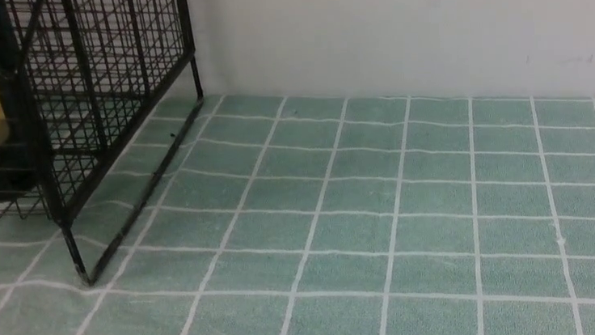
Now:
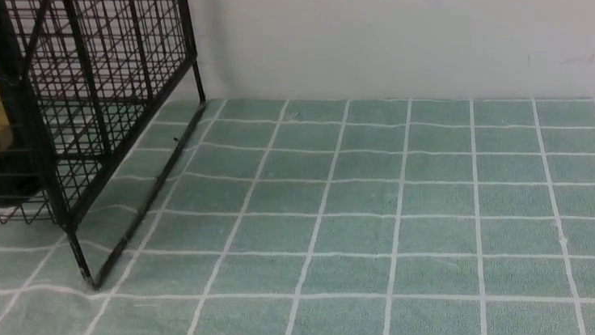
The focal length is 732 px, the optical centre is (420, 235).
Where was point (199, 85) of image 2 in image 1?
[196, 81]
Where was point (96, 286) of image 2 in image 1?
[91, 281]
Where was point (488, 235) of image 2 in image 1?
[486, 234]
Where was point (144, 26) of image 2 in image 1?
[142, 21]
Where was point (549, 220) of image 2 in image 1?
[547, 220]
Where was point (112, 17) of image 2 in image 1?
[110, 11]
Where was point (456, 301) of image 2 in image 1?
[453, 300]
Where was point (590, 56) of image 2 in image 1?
[590, 56]
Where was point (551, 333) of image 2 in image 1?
[548, 334]
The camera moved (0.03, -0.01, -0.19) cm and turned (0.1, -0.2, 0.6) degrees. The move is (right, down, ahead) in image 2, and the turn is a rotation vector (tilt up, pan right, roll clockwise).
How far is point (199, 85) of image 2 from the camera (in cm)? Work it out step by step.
In image 1: (196, 81)
Lens distortion: small
With the camera's turn undone = (196, 81) rotated by (-0.1, 0.2, -0.6) degrees = (197, 85)
Parallax in x = 197 - 199 = -2 px, too small to triangulate
Estimated depth: about 57.7 cm
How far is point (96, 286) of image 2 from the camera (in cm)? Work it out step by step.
In image 1: (91, 281)
Lens distortion: small
With the camera's turn undone = (91, 281) rotated by (-0.1, 0.2, -0.6) degrees = (95, 286)
Parallax in x = 95 - 96 = -1 px, too small to triangulate
Estimated depth: about 39.6 cm
